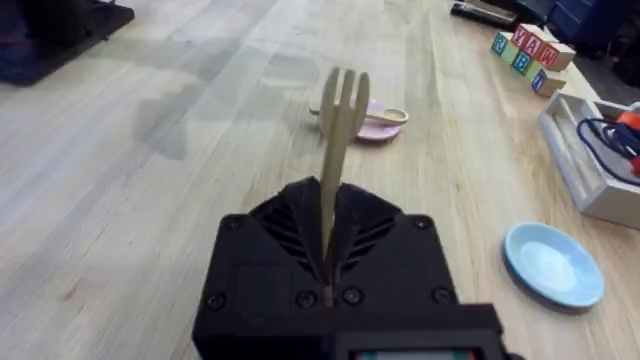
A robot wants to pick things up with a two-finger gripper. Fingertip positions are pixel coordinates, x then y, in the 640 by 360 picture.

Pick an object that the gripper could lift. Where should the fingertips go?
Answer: [[502, 228], [599, 310]]

